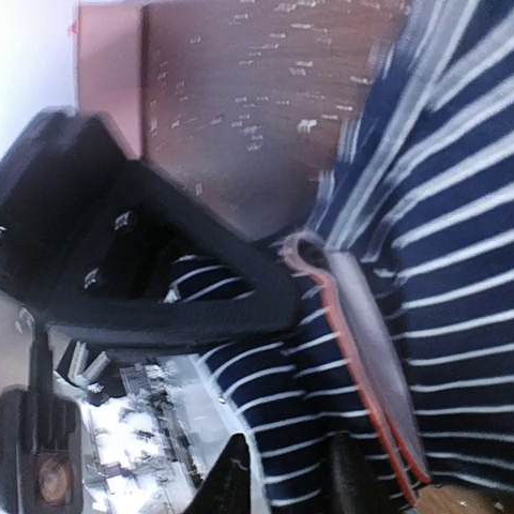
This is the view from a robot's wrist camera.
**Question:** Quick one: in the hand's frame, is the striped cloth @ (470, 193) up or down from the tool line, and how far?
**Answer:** 2.8 in up

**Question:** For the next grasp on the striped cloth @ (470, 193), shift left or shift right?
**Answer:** Right

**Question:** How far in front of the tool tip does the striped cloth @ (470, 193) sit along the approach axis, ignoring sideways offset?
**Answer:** About 0.2 in

